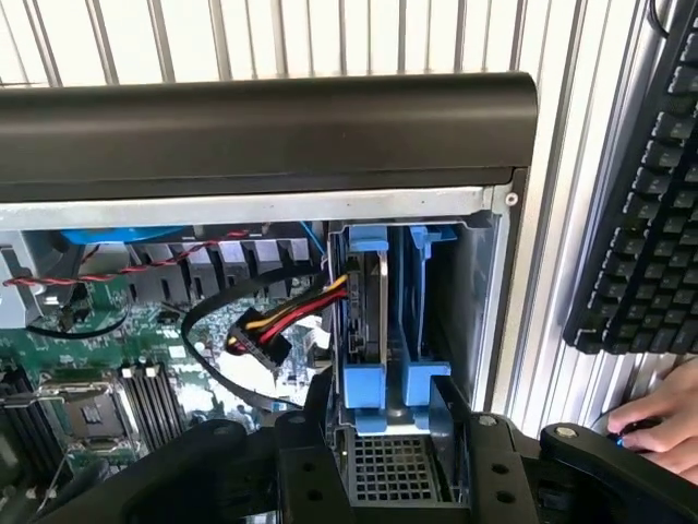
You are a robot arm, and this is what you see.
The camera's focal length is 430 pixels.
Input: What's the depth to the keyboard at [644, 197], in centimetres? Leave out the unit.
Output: 31.0
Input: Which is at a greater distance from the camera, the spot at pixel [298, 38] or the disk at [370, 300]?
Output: spot at pixel [298, 38]
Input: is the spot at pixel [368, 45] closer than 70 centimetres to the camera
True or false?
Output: True
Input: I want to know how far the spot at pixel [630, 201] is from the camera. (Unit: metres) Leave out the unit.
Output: 0.319
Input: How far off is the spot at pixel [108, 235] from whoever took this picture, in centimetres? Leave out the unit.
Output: 17.6
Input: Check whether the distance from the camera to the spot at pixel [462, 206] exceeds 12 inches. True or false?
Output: False
